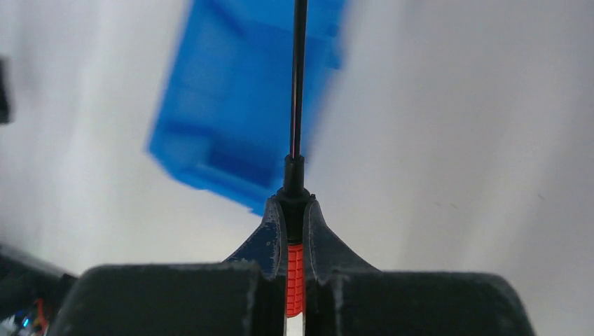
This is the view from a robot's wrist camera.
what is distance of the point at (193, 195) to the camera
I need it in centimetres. The point at (193, 195) sits about 42.3 cm away.
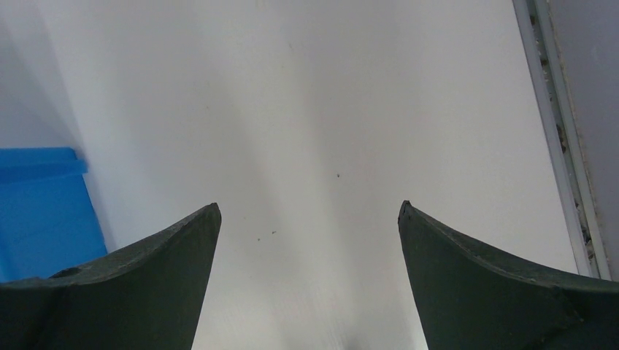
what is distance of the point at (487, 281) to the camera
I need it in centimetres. The point at (487, 281) sits about 7.5 cm away.
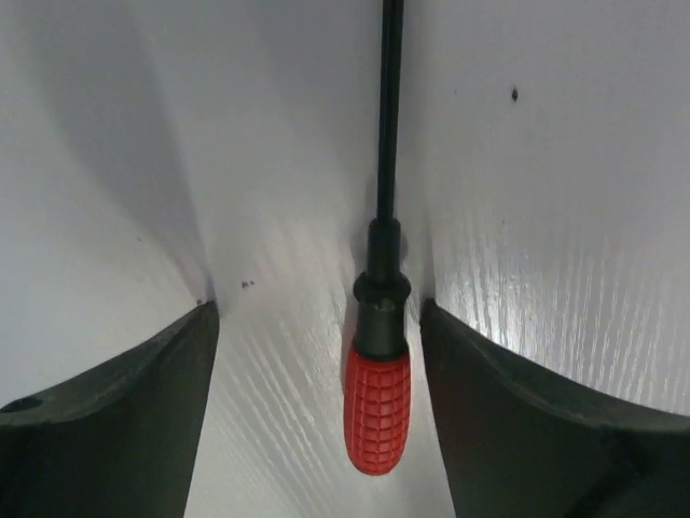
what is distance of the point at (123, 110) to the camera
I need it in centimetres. The point at (123, 110) sits about 11.2 cm away.
